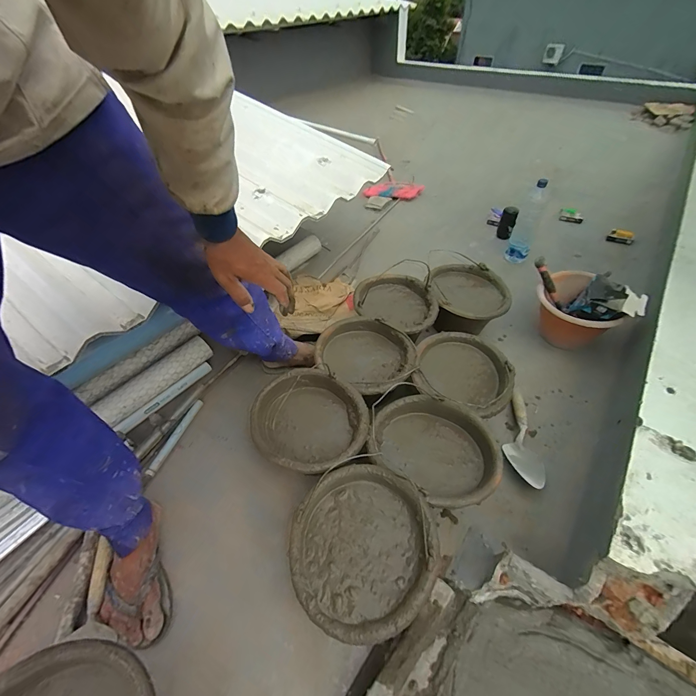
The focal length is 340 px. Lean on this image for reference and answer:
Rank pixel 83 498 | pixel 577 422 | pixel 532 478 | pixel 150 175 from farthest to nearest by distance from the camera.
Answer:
pixel 577 422 > pixel 532 478 > pixel 83 498 > pixel 150 175

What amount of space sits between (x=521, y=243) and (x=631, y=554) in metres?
1.109

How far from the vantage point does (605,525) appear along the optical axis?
0.667 meters

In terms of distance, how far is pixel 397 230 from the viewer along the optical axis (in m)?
1.577

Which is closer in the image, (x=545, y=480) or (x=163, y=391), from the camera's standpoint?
(x=545, y=480)

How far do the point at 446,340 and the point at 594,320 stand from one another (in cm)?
41.2

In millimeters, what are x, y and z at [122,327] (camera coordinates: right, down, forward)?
(-481, -44, 724)

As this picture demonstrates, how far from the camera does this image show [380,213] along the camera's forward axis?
1660mm

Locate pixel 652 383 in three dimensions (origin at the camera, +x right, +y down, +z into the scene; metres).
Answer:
(0.638, 0.074, 0.711)

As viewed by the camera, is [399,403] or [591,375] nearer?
[399,403]

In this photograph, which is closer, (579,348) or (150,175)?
(150,175)

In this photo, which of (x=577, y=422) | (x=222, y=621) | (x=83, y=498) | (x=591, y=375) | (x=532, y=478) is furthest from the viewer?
(x=591, y=375)

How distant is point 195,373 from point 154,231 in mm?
522

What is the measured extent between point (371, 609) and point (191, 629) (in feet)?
1.185

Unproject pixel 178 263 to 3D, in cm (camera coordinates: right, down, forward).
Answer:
(-29.1, -14.5, 58.5)

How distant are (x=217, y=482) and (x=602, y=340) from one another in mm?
1129

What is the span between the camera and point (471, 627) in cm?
60.7

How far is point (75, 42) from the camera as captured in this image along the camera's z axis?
0.243m

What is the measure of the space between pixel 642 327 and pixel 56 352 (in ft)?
4.612

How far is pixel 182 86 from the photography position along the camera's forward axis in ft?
0.959

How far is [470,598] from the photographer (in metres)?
0.614

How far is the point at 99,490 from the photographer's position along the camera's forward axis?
0.584 m

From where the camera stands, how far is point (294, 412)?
78.5cm
